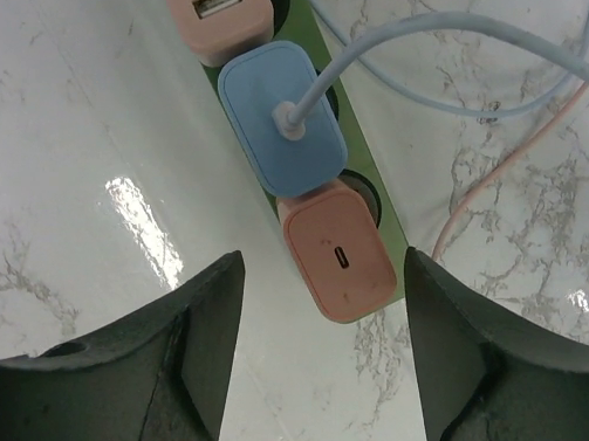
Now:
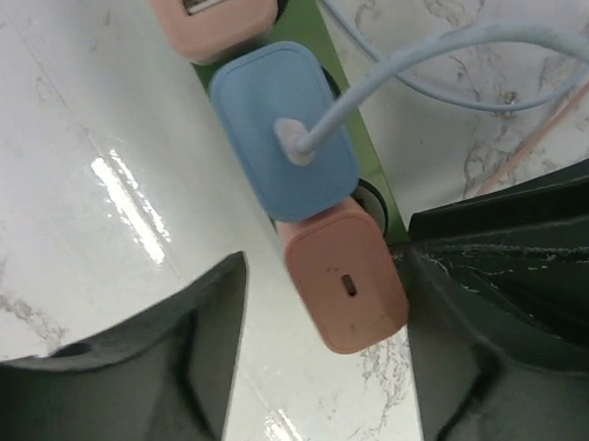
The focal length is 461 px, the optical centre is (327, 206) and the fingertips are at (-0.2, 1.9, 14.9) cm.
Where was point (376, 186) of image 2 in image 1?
[370, 179]
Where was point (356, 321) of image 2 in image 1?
[349, 290]
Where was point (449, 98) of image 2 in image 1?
[435, 104]
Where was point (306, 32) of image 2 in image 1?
[303, 40]
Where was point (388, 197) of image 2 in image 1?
[377, 189]
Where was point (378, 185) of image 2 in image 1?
[372, 178]
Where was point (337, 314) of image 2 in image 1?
[331, 284]
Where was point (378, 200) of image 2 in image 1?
[372, 192]
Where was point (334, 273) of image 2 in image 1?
[328, 245]
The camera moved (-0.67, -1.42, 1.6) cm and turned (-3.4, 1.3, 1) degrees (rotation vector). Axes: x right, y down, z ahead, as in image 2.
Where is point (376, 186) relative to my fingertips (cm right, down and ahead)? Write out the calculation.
In image 1: (370, 179)
Lens distortion: small
Corrected for the turn = (370, 179) rotated by (3.4, -1.3, -1) degrees = (359, 151)
Disparity in y = 151 - 186 = -35 px
Pixels from centre = 151 - 206 = -55 px
Depth = (focal length * move down - pixels from centre * move ahead) / disparity = (461 * (-1.42) - (-55) * 1.6) / (-35) = (-654.62 - (-88)) / (-35) = -566.62 / (-35) = 16.2 cm
Right of the camera = (x - centre x) * depth / focal length = (376 - 327) * 16.2 / 461 = 1.7 cm
Down from the camera = (y - centre y) * depth / focal length = (186 - 206) * 16.2 / 461 = -0.7 cm
Offset = (right, down, depth) - fingertips = (1.7, -0.7, 16.2) - (-0.2, 1.9, 14.9) = (1.9, -2.6, 1.3) cm
Would closing now pinch that exact spot? no
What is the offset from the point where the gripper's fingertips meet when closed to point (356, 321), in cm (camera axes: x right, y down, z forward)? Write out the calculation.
In image 1: (349, 290)
Lens distortion: small
Corrected for the turn = (349, 290) rotated by (3.4, -1.3, -1) degrees = (340, 262)
Disparity in y = 262 - 321 = -59 px
Pixels from centre = 262 - 206 = 56 px
Depth = (focal length * move down - pixels from centre * move ahead) / disparity = (461 * (-1.42) - 56 * 1.6) / (-59) = (-654.62 - 89.6) / (-59) = -744.22 / (-59) = 12.6 cm
Right of the camera = (x - centre x) * depth / focal length = (356 - 327) * 12.6 / 461 = 0.8 cm
Down from the camera = (y - centre y) * depth / focal length = (321 - 206) * 12.6 / 461 = 3.1 cm
Offset = (right, down, depth) - fingertips = (0.8, 3.1, 12.6) - (-0.2, 1.9, 14.9) = (1.0, 1.2, -2.3) cm
Would closing now pinch that exact spot? yes
